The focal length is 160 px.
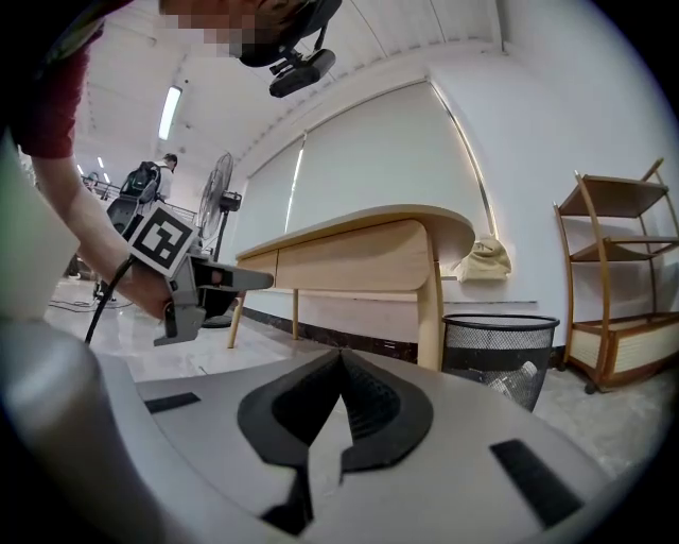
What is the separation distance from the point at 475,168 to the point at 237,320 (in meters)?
1.667

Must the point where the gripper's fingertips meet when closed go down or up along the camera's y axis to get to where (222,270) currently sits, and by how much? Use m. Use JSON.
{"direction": "up", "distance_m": 0.053}

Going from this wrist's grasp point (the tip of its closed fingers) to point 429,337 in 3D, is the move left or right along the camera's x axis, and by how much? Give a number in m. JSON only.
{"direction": "right", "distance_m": 0.147}

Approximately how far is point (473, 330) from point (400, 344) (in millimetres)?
571

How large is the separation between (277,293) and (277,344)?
1.736 feet

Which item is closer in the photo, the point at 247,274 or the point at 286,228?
the point at 247,274

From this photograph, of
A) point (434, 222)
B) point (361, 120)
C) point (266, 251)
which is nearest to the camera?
point (434, 222)

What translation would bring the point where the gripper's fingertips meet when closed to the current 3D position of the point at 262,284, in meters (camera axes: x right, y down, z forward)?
(-0.101, -0.035, 0.100)

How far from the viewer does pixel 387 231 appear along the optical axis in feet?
0.874

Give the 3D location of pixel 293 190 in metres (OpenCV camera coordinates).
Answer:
(-0.586, -0.961, 1.777)

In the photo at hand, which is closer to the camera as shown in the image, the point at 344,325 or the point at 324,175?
the point at 344,325

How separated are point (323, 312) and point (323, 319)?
0.039 meters

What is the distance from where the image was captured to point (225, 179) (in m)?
1.162

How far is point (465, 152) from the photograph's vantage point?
80.8cm

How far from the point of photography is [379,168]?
117.0 cm

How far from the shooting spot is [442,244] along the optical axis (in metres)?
0.342

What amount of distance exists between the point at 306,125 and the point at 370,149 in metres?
1.390

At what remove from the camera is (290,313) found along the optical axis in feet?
3.808

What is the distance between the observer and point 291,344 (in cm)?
86.9

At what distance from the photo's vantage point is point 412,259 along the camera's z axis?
237 mm

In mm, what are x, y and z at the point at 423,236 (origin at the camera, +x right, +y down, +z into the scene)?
(126, -53, 231)

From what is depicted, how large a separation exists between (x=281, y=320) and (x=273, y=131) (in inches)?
113.86

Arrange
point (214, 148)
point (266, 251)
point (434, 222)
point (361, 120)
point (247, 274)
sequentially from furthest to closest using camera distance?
1. point (214, 148)
2. point (361, 120)
3. point (266, 251)
4. point (434, 222)
5. point (247, 274)

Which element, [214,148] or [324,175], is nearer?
[324,175]

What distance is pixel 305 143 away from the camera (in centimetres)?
189.0

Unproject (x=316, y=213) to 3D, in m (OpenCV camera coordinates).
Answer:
(-0.242, -0.548, 1.471)

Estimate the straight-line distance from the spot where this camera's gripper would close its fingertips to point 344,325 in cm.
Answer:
81.5
